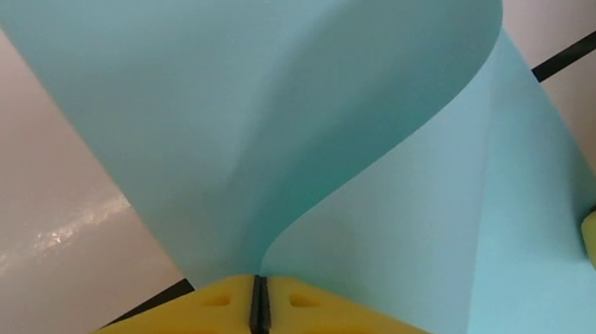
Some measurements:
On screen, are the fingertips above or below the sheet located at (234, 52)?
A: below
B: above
A
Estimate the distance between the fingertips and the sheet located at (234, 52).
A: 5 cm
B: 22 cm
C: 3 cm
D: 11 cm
A
